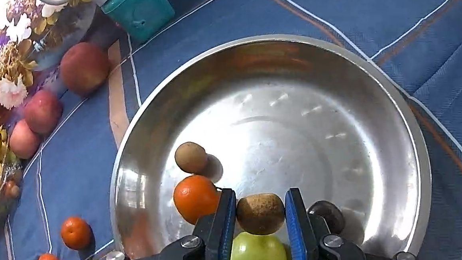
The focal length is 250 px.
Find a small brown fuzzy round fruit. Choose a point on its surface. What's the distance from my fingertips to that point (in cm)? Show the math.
Where the fingertips would meet: at (259, 200), depth ≈ 12.9 cm
Small brown fuzzy round fruit: at (191, 156), depth ≈ 18.4 cm
Ahead = object depth − fingertip depth = 18.4 − 12.9 = 5.5 cm
Right of the fingertips ≈ -5.3 cm
Down from the fingertips ≈ -1.8 cm
Total distance = √(ahead² + right² + down²) = √(5.5² + (-5.3)² + (-1.8)²) = 7.8 cm
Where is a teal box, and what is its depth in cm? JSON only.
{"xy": [140, 7], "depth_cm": 26.8}
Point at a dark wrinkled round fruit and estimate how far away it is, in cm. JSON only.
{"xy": [323, 208], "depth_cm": 14.1}
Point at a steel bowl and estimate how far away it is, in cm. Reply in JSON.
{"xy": [282, 111], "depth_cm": 19.8}
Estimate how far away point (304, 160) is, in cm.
17.8
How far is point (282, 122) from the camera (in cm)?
19.5
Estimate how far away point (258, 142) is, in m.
0.195
